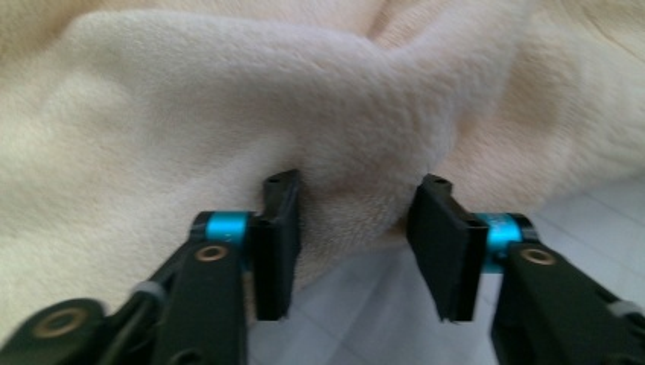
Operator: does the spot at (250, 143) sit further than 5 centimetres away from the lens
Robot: Yes.
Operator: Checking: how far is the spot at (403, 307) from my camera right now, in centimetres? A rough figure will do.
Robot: Depth: 11 centimetres.
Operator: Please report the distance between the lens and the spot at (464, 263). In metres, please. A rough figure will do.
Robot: About 0.07 metres from the camera.
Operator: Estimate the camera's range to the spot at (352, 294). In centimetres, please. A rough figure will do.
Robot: Depth: 11 centimetres.
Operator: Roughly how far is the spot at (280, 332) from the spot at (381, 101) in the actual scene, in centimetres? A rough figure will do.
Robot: Just about 8 centimetres.
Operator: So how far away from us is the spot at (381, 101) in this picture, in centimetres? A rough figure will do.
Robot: About 9 centimetres from the camera.
